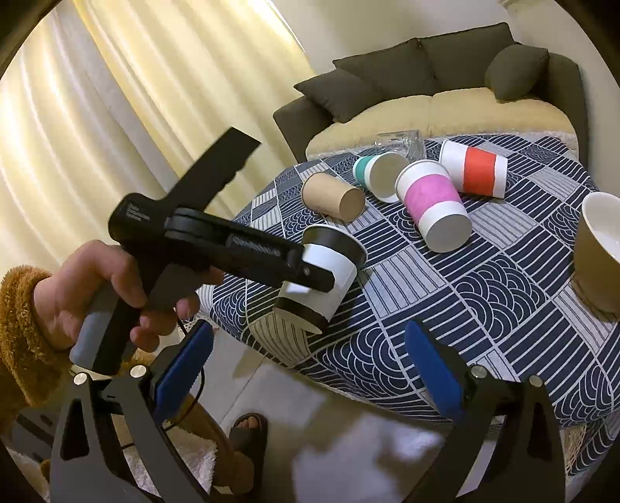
Need to know the nearer one: the pink cup at (425, 189) or the brown cup at (326, 194).
Should be the pink cup.
open gripper how much for the brown cup at (326, 194)? Roughly is fine.
I'd say 57 millimeters.
For the log: distance between the brown cup at (326, 194) and the pink cup at (425, 189)? Roughly is fine.
Somewhere around 156 millimeters.
